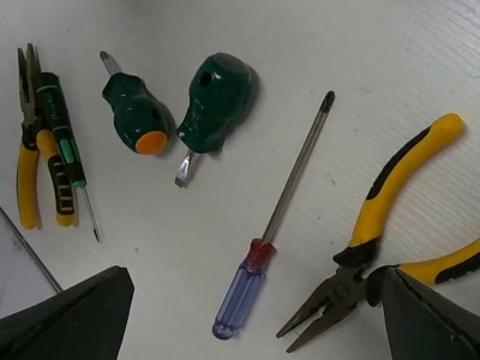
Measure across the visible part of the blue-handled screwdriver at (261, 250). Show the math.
Real size ≈ 17.0 cm
Opposite edges: (222, 338), (333, 92)
Size in the image = √((333 − 222)² + (338 − 92)²) = 270 px
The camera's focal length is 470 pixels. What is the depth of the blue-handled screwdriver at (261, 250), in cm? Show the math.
Depth = focal length × real size / size in the image = 470 × 17.0 / 270 = 29.6 cm
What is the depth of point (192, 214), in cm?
33.0
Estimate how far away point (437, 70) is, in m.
0.228
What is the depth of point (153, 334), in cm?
37.0
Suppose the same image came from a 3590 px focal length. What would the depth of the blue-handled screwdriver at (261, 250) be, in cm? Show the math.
Depth = focal length × real size / size in the image = 3590 × 17.0 / 270 = 226.0 cm
